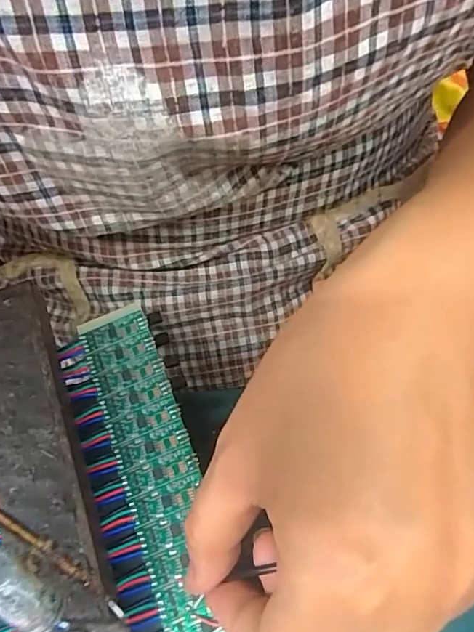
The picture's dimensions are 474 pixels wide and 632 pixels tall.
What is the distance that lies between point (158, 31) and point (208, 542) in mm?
153

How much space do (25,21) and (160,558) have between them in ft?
0.586

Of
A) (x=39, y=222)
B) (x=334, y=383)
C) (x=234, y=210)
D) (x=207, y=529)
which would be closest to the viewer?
(x=334, y=383)

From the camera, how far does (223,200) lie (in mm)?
219

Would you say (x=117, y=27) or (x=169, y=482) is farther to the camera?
(x=169, y=482)

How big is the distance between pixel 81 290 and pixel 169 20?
0.153 m

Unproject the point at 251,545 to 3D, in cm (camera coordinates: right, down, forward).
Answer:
(0.5, 7.7, 15.4)

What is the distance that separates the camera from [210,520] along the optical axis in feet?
0.477

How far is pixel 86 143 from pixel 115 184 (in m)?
0.021

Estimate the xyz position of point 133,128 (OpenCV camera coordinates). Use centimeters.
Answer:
(-3.3, -5.8, 16.0)

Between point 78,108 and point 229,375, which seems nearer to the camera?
point 78,108

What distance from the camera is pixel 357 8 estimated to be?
145 mm

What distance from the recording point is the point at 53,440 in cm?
18.4

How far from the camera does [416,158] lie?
0.293 metres

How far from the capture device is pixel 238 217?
24.7 centimetres

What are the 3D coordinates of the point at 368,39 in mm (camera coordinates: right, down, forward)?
(38, -80, 152)

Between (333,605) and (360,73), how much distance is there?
153 mm

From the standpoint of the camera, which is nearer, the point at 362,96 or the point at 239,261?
the point at 362,96

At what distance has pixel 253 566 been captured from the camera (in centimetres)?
15.1

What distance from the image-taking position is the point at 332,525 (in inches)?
4.18

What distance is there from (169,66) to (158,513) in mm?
156

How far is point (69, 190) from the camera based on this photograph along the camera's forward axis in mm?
200

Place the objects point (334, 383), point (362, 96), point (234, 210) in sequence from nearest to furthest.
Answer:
point (334, 383) < point (362, 96) < point (234, 210)
